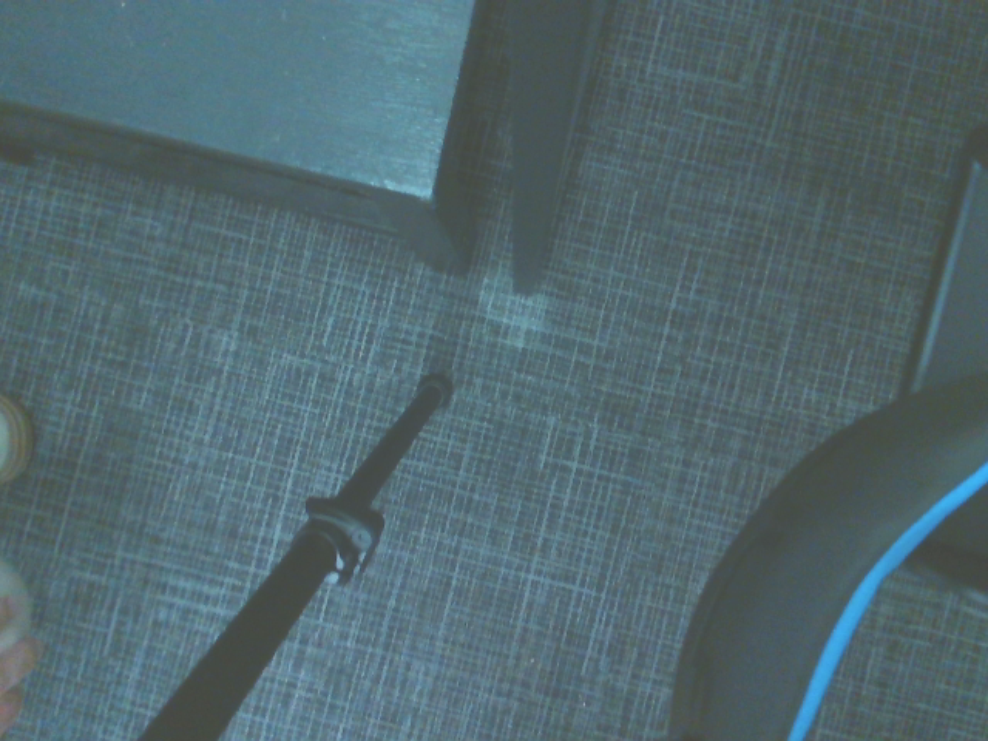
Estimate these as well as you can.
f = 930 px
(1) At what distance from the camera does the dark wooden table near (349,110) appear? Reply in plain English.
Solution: Somewhere near 405 millimetres.
